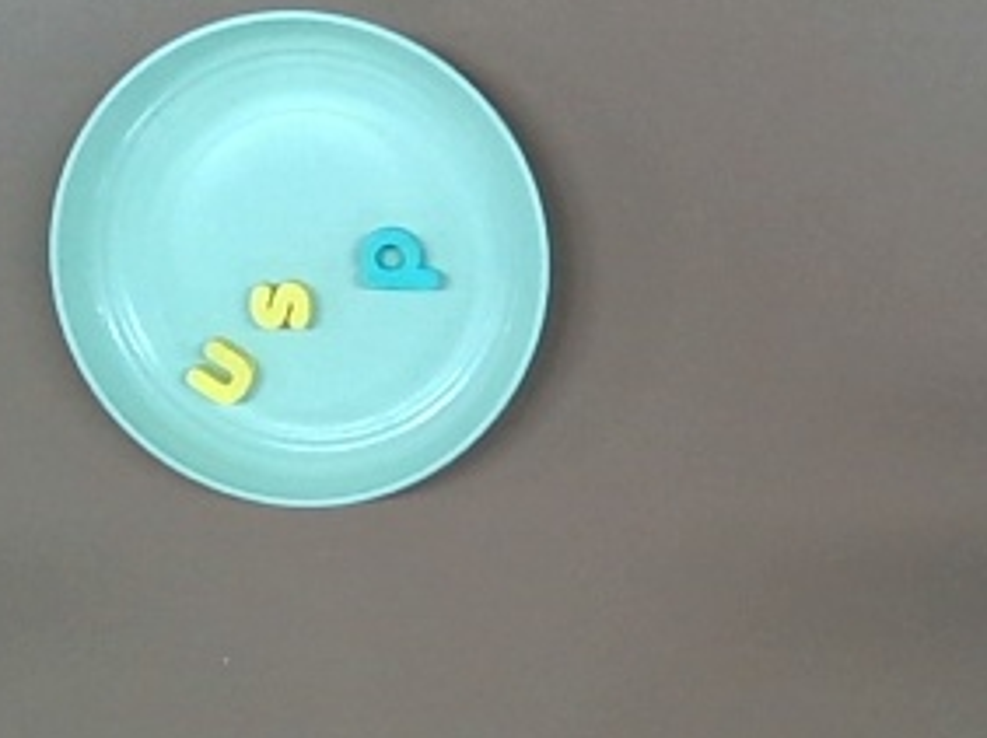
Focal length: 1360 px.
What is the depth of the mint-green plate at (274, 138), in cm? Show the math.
Physical size ~ 19.8 cm
Edge pixels: (50, 258), (547, 258)
Apparent size = 547 - 50 = 497 px
Depth = focal length * physical size / apparent size = 1360 * 19.8 / 497 = 54.2 cm
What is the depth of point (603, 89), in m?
0.551
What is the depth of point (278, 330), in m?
0.563
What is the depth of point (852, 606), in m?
0.589
